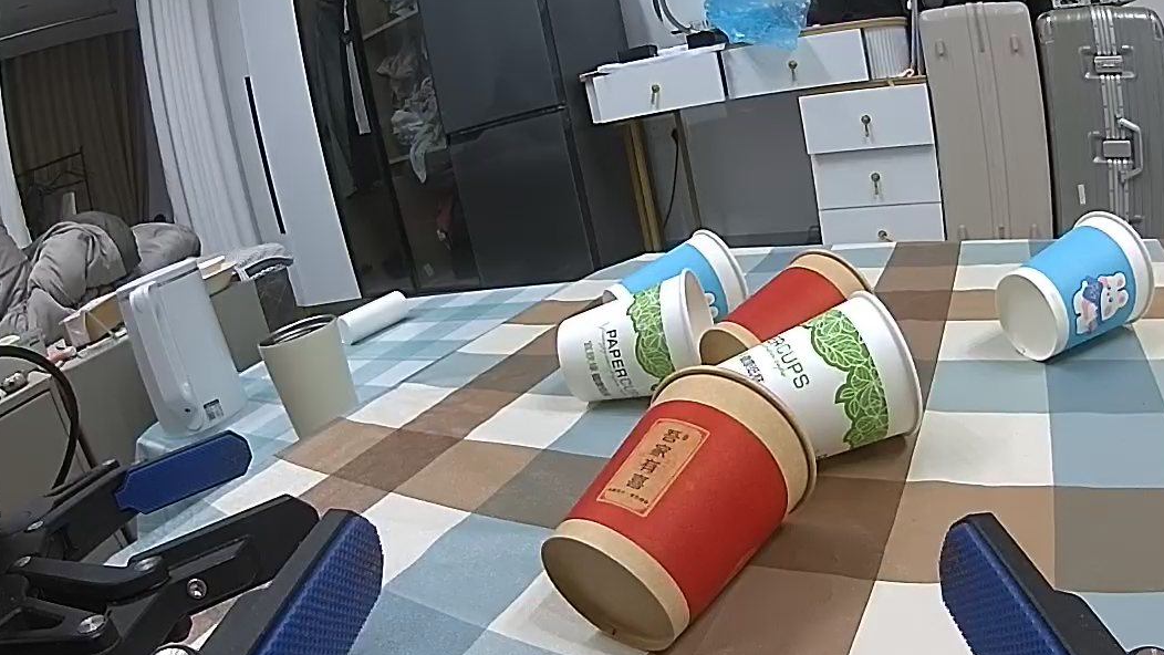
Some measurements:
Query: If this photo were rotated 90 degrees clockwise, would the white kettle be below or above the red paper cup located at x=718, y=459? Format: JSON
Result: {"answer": "above"}
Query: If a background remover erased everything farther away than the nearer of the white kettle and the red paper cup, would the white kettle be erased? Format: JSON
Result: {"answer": "yes"}
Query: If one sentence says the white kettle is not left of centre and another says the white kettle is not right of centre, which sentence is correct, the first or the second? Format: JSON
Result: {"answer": "the second"}
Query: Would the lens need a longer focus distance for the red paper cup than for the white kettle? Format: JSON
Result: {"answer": "no"}
